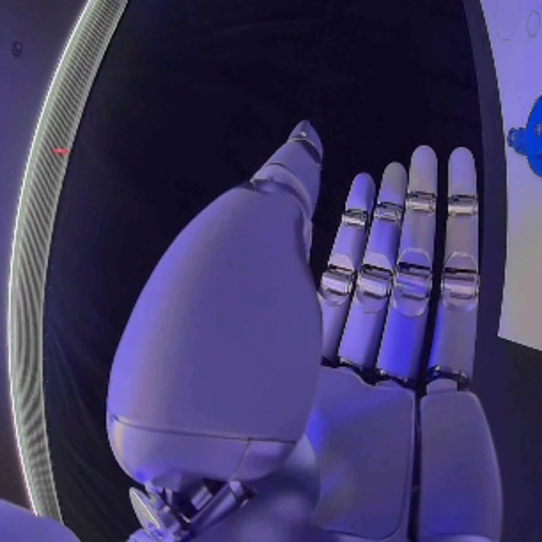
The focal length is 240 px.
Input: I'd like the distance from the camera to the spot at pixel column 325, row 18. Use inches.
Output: 26.5 inches from the camera.
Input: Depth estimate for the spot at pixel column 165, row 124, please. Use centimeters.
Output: It's about 82.4 centimeters away.
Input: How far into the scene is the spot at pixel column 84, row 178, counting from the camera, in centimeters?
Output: That's 94.4 centimeters.
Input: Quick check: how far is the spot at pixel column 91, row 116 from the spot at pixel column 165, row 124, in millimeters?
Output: roughly 591 millimeters
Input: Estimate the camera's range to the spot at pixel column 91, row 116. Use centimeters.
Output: That's 96.9 centimeters.
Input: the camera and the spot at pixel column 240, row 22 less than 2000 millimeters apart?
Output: yes
